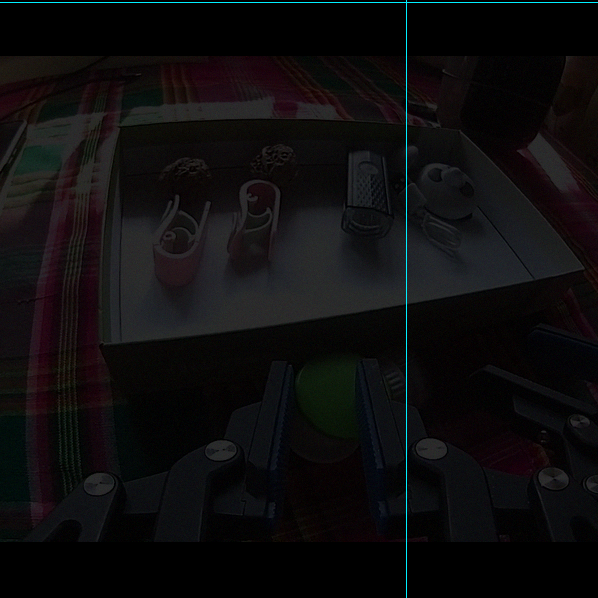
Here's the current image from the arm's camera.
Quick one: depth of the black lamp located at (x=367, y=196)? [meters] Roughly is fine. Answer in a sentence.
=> I'd say 0.21 metres.
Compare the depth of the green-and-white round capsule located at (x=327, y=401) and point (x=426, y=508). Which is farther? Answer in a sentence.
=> The green-and-white round capsule located at (x=327, y=401) is further.
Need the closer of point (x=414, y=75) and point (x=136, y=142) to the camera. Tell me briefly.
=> point (x=136, y=142)
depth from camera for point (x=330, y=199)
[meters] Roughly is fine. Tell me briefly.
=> Roughly 0.24 metres.
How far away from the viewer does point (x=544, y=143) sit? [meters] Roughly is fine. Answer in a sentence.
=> It's 0.40 metres away.
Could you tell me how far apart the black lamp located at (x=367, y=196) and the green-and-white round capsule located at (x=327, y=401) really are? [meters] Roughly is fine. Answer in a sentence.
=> My estimate is 0.12 metres.
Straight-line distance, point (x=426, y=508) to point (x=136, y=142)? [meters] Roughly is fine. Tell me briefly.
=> Straight line: 0.22 metres.
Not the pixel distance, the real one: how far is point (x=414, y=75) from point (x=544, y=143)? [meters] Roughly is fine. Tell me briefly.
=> Just about 0.19 metres.
